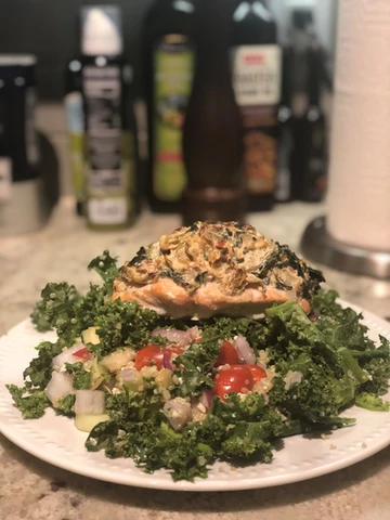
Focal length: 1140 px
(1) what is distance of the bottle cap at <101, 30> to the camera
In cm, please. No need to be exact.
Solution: Depth: 94 cm.
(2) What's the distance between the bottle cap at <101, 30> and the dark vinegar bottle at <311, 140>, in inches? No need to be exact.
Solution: 9 in
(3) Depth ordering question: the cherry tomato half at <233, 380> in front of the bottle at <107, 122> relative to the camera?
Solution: yes
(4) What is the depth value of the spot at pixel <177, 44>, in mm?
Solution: About 988 mm from the camera.
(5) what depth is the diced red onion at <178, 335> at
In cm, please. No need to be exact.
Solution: The diced red onion at <178, 335> sits about 66 cm away.
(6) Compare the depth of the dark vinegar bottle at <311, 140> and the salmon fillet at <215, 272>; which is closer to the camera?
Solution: That would be the salmon fillet.
